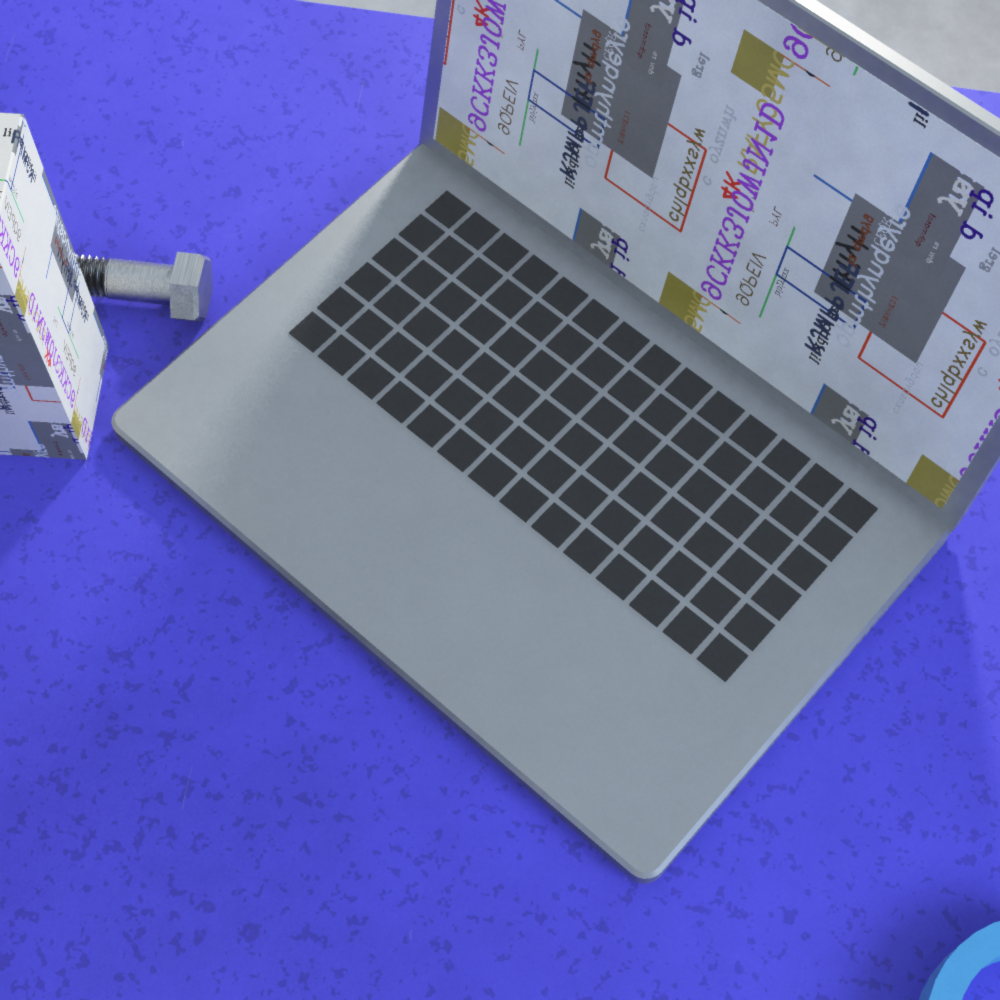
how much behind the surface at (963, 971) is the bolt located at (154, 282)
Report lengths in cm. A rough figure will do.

The gap is 14 centimeters.

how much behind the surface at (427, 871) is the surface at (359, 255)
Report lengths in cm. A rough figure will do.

The gap is 12 centimeters.

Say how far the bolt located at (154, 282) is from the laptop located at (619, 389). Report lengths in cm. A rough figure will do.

roughly 22 centimeters

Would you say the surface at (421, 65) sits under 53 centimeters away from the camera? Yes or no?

no

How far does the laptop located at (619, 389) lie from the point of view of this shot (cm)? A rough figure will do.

The laptop located at (619, 389) sits about 81 centimeters away.

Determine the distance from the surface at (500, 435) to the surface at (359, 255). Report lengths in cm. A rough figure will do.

Best guess: 12 centimeters.

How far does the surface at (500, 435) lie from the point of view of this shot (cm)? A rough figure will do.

79 centimeters, roughly.

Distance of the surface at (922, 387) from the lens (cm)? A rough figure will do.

Close to 73 centimeters.

